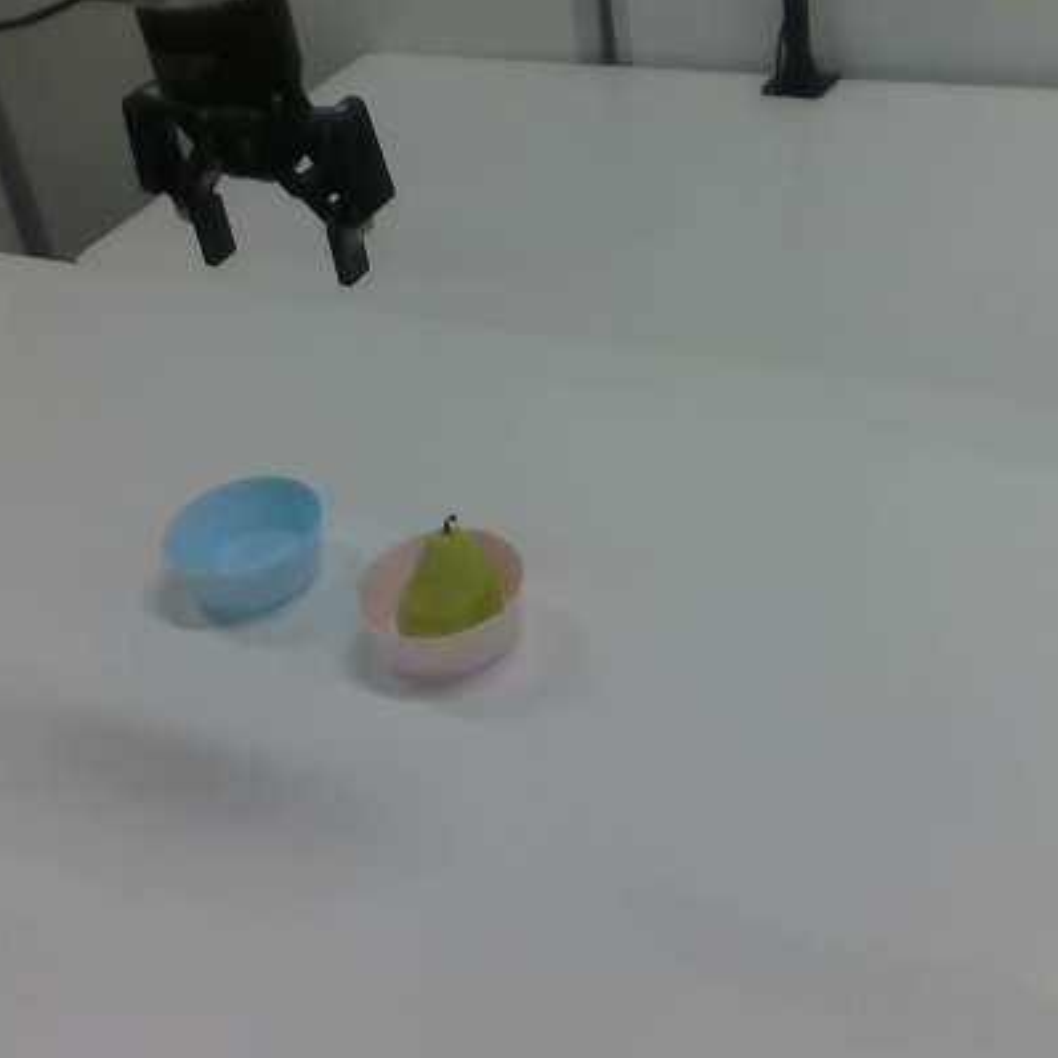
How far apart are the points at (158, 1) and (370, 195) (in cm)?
14.3
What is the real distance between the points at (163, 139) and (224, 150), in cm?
5.0
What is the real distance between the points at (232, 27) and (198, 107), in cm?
4.7
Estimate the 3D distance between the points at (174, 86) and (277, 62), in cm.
5.3
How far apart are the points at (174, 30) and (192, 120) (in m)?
0.075
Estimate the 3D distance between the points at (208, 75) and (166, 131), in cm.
9.0
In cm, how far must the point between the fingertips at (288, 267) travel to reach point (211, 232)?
4.9
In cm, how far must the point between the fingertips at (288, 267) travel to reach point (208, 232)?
4.9
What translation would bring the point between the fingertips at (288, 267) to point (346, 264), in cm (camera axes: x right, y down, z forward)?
3.8, 0.2, -3.5
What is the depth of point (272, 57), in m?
0.809
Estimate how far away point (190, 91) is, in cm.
80.7
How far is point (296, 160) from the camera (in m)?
0.851
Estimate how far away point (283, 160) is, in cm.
83.9
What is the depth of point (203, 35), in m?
0.787
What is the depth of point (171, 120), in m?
0.872
